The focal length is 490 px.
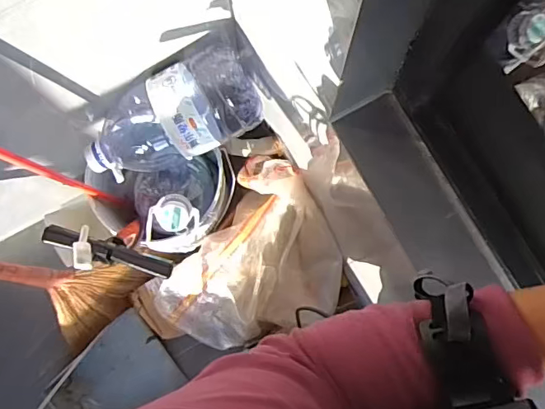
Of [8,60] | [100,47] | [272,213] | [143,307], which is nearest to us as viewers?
[8,60]

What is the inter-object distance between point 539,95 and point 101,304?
48.87 inches

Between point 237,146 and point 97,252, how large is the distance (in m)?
0.530

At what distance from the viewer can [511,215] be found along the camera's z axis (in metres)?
0.649

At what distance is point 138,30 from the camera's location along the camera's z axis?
851 mm

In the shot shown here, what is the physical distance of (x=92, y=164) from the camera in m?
0.982

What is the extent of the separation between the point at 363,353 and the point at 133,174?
0.907m

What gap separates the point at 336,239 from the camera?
115.3cm

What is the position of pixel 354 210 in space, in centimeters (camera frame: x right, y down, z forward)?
(19.5, 1.5, 116.8)

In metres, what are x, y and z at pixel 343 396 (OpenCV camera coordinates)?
(0.042, 0.113, 0.291)

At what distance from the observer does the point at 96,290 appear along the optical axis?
122.6cm

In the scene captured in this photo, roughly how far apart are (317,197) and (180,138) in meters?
0.370

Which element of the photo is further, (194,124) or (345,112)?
(194,124)

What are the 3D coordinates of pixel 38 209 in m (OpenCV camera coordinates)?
(-0.628, 0.012, 1.300)

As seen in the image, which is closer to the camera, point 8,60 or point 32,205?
point 8,60

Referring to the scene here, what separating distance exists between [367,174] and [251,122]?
351mm

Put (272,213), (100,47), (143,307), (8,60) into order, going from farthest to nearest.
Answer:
(143,307), (272,213), (100,47), (8,60)

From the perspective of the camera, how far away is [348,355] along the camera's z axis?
29.6 cm

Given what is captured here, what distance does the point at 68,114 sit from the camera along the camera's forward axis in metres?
0.994

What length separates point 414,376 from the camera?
293 mm

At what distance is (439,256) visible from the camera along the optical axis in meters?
0.658

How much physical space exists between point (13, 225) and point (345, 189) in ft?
2.854

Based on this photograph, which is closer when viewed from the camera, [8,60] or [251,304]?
[8,60]
